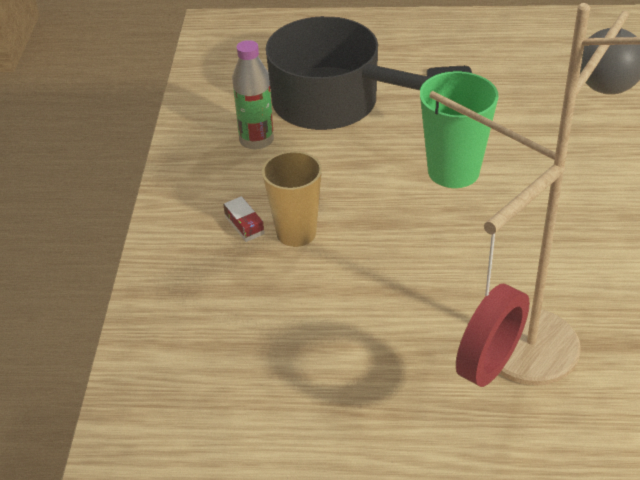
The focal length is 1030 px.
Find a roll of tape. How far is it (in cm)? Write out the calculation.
Location: (485, 331)
Edges: (469, 380), (515, 288)
Size in the image = √((515 - 469)² + (380 - 288)²) = 103 px
Real size ≈ 10.3 cm
Distance from the camera = focal length × real size / size in the image = 1030 × 10.3 / 103 = 103.0 cm
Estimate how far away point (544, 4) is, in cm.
353.3
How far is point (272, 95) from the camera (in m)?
1.58
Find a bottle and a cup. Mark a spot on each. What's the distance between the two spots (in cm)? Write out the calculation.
Bottle: pixel (252, 98), depth ≈ 146.5 cm
Cup: pixel (293, 202), depth ≈ 130.7 cm
Offset across the image ≈ 16.6 cm
Depth offset = 146.5 - 130.7 = 15.8 cm
Straight-line distance = √(offset across the image² + depth offset²) = √(16.6² + 15.8²) = 22.9 cm
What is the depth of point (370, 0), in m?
3.60
